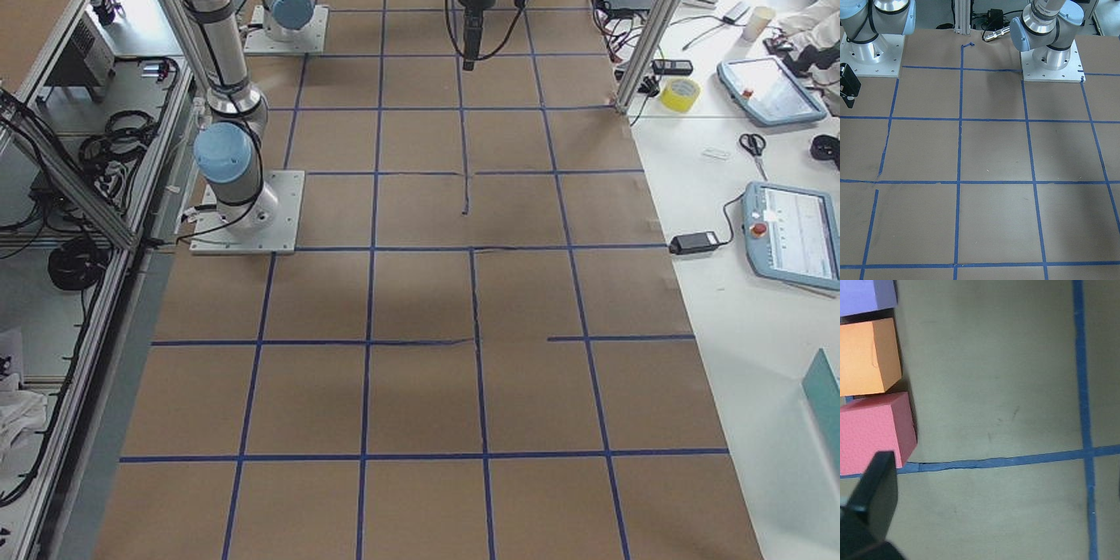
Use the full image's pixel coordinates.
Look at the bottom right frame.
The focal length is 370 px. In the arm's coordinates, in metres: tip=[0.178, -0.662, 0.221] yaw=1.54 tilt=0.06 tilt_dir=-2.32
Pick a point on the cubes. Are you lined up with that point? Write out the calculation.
Cubes: pixel (853, 356)
Where the gripper would land: (1008, 370)
Gap right in the picture ≈ -0.132 m
Gap up in the picture ≈ 0.022 m
Picture right, in the arm's axes = (cos(yaw), sin(yaw)) = (cos(1.54), sin(1.54)) = (0.031, 1.000)
Picture up, in the arm's axes = (-sin(yaw), cos(yaw)) = (-1.000, 0.031)
Move = gap right × picture right + gap up × picture up = -0.132 × (0.031, 1.000) + 0.022 × (-1.000, 0.031) = (-0.026, -0.131) m
New position = tip + move = (0.178, -0.662) + (-0.026, -0.131) = (0.152, -0.793) m
Distance to move = √((-0.026)² + (-0.131)²) = 0.134 m
Lined up (within 0.02 m)? 0.134 ≥ 0.02, so no
